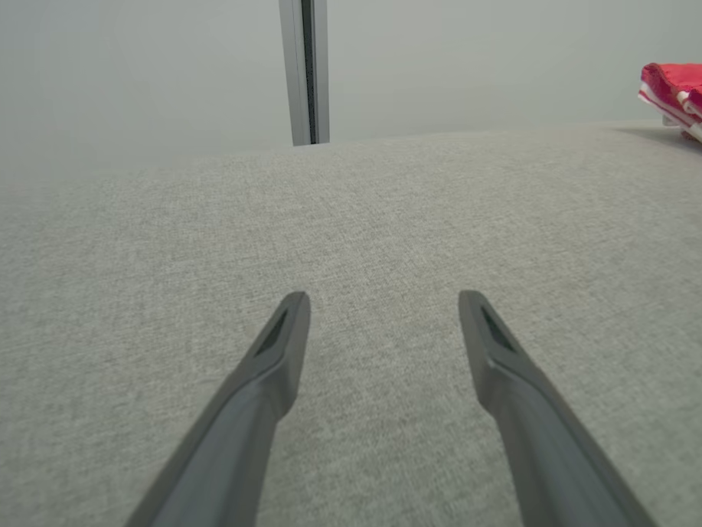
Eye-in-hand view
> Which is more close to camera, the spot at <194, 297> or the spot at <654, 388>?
spot at <654, 388>
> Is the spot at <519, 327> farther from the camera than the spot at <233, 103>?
No
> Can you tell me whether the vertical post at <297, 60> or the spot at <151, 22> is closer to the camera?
spot at <151, 22>
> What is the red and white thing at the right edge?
It looks like folded cloth.
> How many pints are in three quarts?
There are six pints in three quarts.
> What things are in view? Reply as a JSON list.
["gripper fingers", "grey fabric-like surface", "vertical metal post", "red and white folded cloth", "pale wall or panel"]
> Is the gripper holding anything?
No, it's empty.
